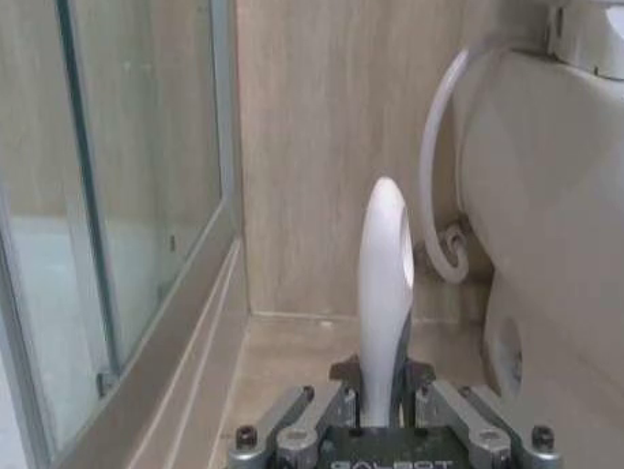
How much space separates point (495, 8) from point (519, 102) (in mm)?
97

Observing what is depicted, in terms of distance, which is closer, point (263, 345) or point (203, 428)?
point (203, 428)

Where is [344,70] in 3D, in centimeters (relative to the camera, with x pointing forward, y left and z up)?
(66.3, -4.9, 18.6)

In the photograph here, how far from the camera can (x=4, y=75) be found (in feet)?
1.064

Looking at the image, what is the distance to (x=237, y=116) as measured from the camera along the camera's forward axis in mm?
687

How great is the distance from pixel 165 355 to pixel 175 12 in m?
0.331

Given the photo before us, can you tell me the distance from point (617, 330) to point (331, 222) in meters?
0.457

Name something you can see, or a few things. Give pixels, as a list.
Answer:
- brush (384, 293)

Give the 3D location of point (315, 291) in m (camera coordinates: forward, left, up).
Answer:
(0.751, -0.006, -0.071)

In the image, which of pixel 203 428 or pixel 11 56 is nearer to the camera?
pixel 11 56

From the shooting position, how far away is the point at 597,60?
13.35 inches

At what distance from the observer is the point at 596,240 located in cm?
33.5

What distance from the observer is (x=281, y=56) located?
66.7cm

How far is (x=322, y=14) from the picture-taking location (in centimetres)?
64.5

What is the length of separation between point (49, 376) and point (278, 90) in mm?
427

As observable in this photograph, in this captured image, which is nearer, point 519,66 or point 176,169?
point 519,66

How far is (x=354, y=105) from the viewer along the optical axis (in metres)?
0.674

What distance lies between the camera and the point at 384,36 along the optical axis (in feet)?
2.122
